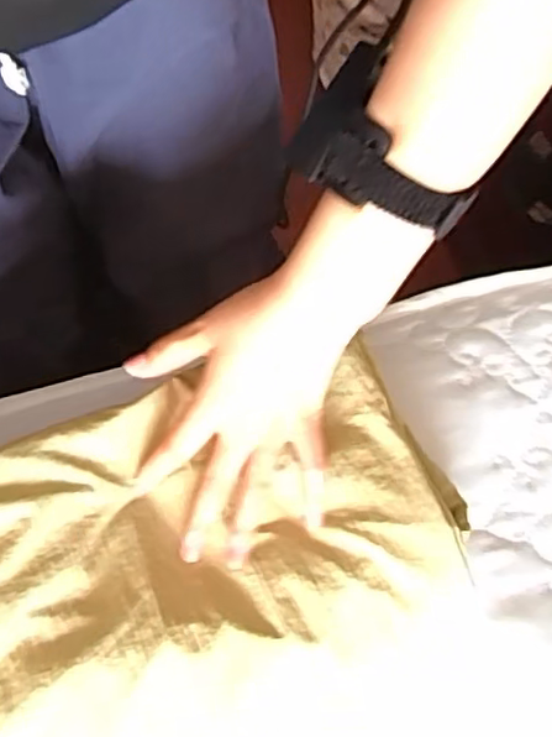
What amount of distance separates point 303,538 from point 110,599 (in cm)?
11.1

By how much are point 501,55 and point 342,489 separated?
246 mm

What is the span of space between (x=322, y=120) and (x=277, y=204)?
28.1 centimetres

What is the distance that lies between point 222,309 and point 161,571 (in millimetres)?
151

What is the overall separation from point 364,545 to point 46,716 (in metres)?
0.19

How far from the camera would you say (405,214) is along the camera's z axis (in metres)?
0.33

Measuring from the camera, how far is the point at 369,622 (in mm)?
424

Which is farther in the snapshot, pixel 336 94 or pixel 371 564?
pixel 371 564

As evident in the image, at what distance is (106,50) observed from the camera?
18.93 inches

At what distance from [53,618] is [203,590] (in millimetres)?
82

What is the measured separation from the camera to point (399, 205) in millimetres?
324

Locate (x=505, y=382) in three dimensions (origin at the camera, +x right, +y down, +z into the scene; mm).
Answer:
(147, 8, 519)

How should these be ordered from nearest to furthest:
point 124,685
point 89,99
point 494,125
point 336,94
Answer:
point 494,125 → point 336,94 → point 124,685 → point 89,99

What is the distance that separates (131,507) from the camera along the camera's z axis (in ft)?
1.46

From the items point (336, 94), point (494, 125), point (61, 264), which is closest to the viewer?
point (494, 125)

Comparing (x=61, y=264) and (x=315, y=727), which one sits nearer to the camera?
(x=315, y=727)

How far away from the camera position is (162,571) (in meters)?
0.43

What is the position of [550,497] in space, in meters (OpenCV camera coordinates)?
(0.166, 0.077, 0.499)

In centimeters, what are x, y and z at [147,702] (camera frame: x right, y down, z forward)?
(-6.9, 17.5, 40.9)

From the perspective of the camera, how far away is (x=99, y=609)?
0.41m

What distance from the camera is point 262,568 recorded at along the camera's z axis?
43.1 centimetres

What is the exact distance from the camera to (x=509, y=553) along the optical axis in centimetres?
48.0

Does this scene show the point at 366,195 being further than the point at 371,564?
No
